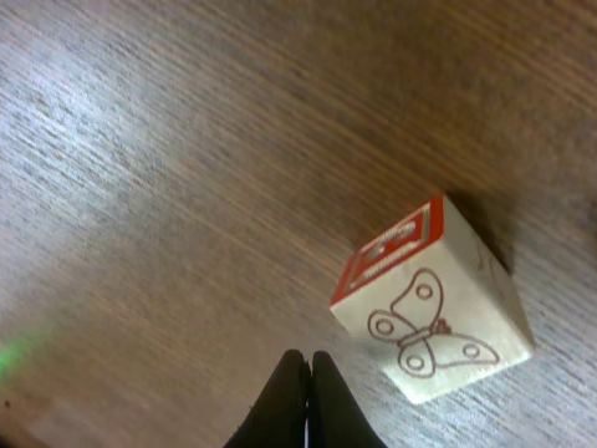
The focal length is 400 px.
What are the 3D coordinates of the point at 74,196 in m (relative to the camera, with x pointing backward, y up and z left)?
(-0.138, 0.010, 0.076)

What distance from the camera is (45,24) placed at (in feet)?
0.38

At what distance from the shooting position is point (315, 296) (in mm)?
123

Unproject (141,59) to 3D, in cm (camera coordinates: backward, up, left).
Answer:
(-11.2, 4.6, 4.4)

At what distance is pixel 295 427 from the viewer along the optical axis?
64mm

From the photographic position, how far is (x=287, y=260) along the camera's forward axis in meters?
0.12

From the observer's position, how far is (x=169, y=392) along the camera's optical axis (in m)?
0.16

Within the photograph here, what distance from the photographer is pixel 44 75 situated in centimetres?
12.4

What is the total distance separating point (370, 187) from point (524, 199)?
37 mm

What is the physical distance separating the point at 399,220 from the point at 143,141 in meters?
0.08

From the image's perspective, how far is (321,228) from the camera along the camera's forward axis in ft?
0.37

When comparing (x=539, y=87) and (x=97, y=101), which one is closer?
(x=539, y=87)

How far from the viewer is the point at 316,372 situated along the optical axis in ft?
0.26

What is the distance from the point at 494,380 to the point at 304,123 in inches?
3.53

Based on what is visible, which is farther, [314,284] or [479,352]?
[314,284]

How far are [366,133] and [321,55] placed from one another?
0.071ft

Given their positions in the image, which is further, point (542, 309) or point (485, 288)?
point (542, 309)

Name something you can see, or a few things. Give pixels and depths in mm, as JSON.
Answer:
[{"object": "butterfly block", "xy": [433, 305], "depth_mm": 79}]
